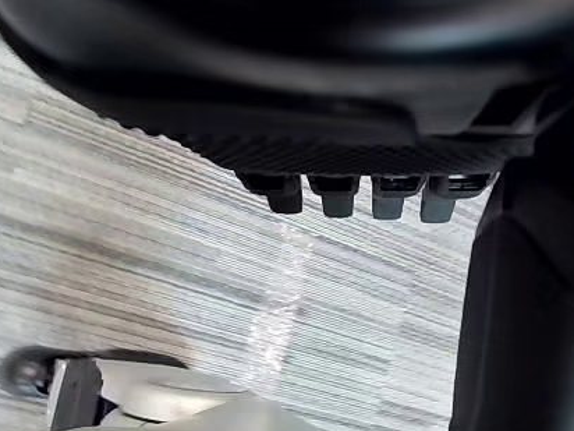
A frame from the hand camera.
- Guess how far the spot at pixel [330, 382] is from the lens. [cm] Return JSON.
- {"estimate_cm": 56.2}
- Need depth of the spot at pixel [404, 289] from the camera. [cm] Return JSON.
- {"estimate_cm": 61.3}
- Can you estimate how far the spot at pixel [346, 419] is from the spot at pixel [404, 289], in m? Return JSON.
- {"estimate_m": 0.210}
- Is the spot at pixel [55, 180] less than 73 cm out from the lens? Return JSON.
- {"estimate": true}
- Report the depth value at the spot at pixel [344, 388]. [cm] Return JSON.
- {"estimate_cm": 56.4}
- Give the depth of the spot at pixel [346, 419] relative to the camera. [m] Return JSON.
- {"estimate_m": 0.556}
